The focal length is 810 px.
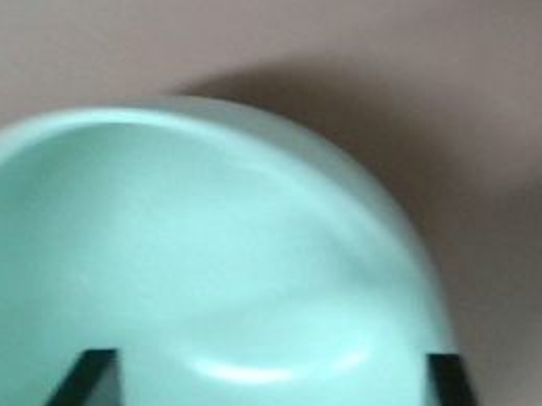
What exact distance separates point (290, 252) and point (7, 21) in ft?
0.348

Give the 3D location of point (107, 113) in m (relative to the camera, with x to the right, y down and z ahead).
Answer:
(-0.036, -0.020, 0.181)

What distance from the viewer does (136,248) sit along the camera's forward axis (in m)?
0.240

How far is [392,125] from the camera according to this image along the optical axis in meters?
0.211

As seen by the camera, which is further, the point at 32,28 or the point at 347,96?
the point at 32,28

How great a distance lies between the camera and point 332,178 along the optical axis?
7.07 inches

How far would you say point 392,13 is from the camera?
0.198m

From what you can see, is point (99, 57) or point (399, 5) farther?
point (99, 57)

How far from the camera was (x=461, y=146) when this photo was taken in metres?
0.207

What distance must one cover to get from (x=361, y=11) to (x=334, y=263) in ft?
0.226

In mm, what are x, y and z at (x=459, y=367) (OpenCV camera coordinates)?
(35, 30, 150)

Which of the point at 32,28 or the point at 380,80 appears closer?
the point at 380,80

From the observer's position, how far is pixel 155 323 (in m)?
0.248

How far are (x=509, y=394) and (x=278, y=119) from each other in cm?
10.5

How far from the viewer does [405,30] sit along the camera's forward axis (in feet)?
0.651

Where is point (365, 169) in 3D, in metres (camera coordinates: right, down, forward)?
(0.026, -0.009, 0.218)

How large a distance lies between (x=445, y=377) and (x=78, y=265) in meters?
0.127

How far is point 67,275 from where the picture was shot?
0.785 ft

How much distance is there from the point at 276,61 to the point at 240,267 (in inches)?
2.36

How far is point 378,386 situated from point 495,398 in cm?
3.8

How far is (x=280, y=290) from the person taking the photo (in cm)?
23.3
